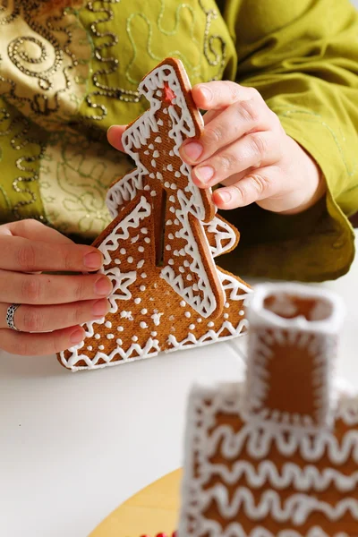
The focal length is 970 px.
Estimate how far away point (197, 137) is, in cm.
48.5
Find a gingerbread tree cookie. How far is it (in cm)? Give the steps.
Pixel: (161, 243)
Endpoints: (156, 353), (174, 61)
Size in pixels = √((174 - 156)² + (353 - 61)²) = 293 px
Actual size ≈ 16.5 cm
Distance = focal length · actual size / size in pixels = 970 · 16.5 / 293 = 54.6 cm
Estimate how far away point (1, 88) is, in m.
0.656
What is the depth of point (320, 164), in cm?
65.5
